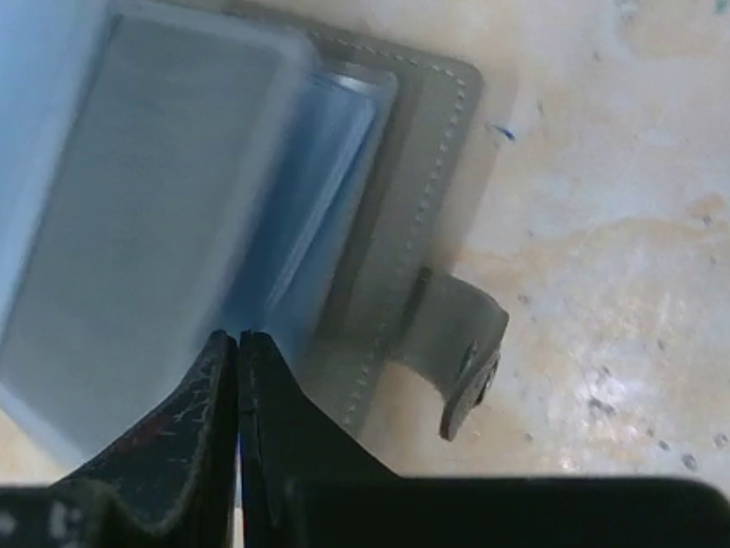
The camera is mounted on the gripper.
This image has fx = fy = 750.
Which is closest to the camera between the point at <256, 456> and the point at <710, 173>?
Answer: Going with the point at <256, 456>.
The point at <105, 80> is how far from the camera?
Answer: That's 15.3 cm.
What distance separates the point at <412, 407> from the camera?
Answer: Roughly 17.0 cm from the viewpoint.
Tell me if the point at <146, 169> is nearer to the camera than 34 cm. True or false?
Answer: true
Next, the distance between the point at <256, 456> and the point at <105, 80>.
Answer: approx 10.0 cm
